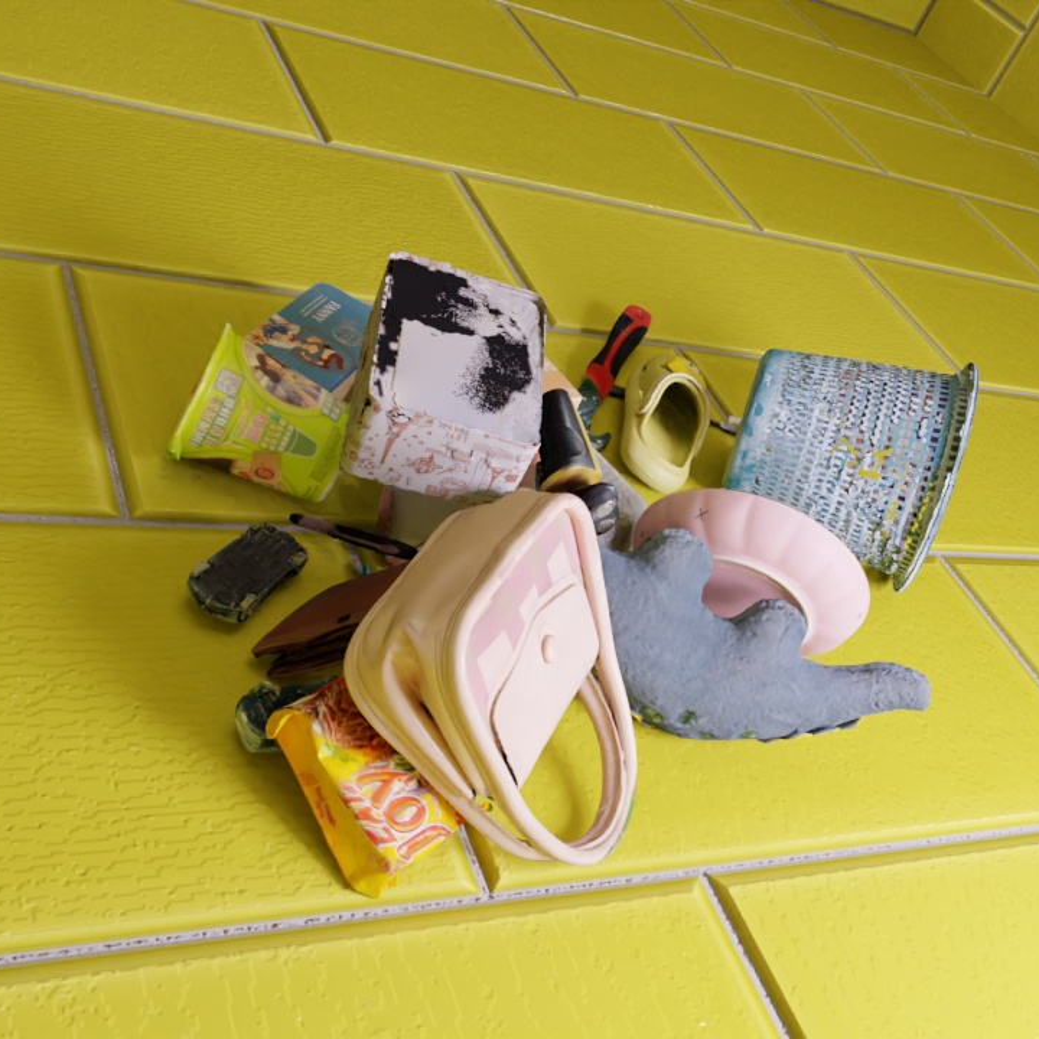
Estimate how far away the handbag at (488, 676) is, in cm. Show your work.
Edges: (526, 488), (526, 860)
Actual size across the view ~ 23.8 cm
Size in the image = 860 - 488 = 372 px
Focal length ~ 1320 px
Depth = focal length * actual size / size in the image = 1320 * 23.8 / 372 = 84.5 cm
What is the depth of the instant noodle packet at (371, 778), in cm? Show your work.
Edges: (282, 707), (413, 862)
Actual size across the view ~ 12.5 cm
Size in the image = sqrt((413 - 282)**2 + (862 - 707)**2) = 203 px
Depth = focal length * actual size / size in the image = 1320 * 12.5 / 203 = 81.3 cm
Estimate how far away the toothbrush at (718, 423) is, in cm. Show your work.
Edges: (610, 393), (738, 428)
Actual size across the view ~ 13.8 cm
Size in the image = sqrt((738 - 610)**2 + (428 - 393)**2) = 133 px
Depth = focal length * actual size / size in the image = 1320 * 13.8 / 133 = 137.0 cm
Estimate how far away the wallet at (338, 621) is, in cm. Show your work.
Edges: (267, 675), (405, 564)
Actual size across the view ~ 11.9 cm
Size in the image = sqrt((405 - 267)**2 + (675 - 564)**2) = 177 px
Depth = focal length * actual size / size in the image = 1320 * 11.9 / 177 = 88.7 cm
